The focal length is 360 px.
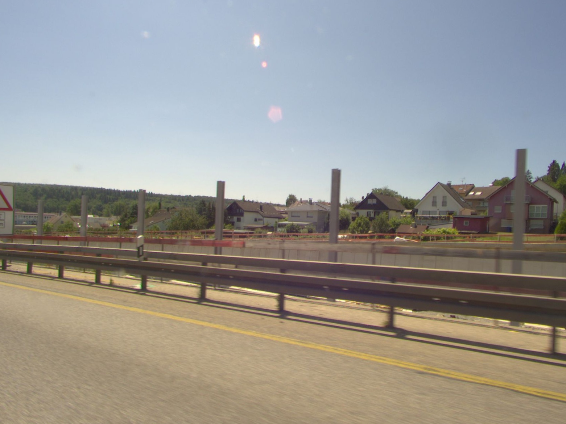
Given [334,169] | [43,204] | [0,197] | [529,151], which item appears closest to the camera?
[529,151]

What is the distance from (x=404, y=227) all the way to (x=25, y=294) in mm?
52834

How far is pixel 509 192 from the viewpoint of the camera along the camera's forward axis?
217ft

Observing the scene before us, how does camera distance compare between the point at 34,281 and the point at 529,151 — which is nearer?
the point at 529,151

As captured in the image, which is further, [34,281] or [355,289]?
[355,289]

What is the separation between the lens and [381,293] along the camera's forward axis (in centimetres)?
3102

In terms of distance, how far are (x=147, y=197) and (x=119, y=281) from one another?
7934 millimetres

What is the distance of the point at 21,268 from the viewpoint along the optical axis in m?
12.9

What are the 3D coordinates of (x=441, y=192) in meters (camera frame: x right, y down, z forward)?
(34.31, -3.96, 75.61)

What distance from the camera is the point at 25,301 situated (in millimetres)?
7177

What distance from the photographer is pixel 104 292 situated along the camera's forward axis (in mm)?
8180

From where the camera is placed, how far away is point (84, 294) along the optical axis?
309 inches

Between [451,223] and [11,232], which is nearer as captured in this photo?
[11,232]

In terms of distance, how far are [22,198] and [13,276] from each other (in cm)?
571

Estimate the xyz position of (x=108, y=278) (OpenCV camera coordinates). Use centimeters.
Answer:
(-501, 184, 1045)

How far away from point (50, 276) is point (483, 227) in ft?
211

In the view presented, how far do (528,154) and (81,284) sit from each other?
1145 centimetres

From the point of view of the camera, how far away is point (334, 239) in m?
11.1

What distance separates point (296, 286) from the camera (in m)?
36.0

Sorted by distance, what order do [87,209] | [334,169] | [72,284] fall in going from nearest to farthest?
[72,284], [334,169], [87,209]

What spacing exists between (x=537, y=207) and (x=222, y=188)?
227 feet

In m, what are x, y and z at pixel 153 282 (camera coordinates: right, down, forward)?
(-3.44, 1.83, 9.63)

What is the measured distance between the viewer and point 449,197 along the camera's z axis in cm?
7449
